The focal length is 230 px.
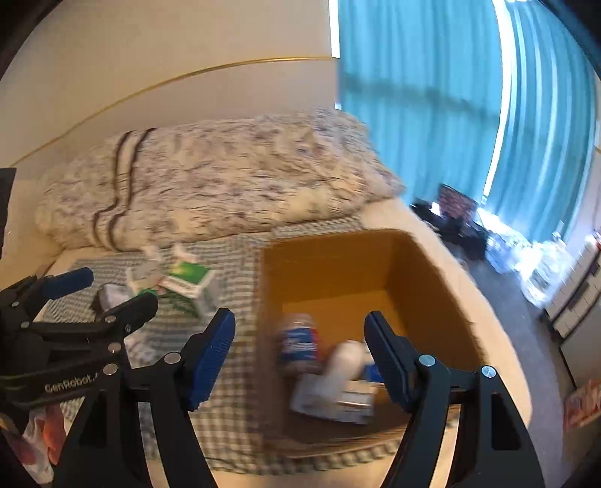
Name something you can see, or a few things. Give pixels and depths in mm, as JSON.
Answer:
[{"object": "white bottle", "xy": [343, 362], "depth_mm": 275}, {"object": "open cardboard box", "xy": [330, 262], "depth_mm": 370}, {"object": "blue label", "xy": [300, 343], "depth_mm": 301}]

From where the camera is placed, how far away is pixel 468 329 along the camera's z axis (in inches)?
7.70

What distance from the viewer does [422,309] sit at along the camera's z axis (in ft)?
0.99

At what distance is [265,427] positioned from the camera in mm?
156

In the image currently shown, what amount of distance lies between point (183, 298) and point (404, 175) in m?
1.65

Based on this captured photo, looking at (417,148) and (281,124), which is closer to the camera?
(281,124)

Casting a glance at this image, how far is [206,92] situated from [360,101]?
2.983 ft

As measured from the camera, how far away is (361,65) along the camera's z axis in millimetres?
1028

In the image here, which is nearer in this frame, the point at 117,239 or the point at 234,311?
the point at 234,311

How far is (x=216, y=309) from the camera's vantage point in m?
0.44

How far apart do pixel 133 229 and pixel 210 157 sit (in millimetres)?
382

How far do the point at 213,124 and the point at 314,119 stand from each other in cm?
41.8

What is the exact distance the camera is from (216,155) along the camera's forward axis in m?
0.77

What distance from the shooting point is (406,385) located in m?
0.07

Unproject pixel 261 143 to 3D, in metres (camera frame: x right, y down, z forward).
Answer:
(-0.139, -0.380, 0.743)

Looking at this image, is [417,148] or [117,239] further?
[417,148]

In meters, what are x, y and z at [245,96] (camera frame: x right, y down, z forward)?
(-0.303, -0.852, 1.039)

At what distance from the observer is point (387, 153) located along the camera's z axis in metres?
1.41
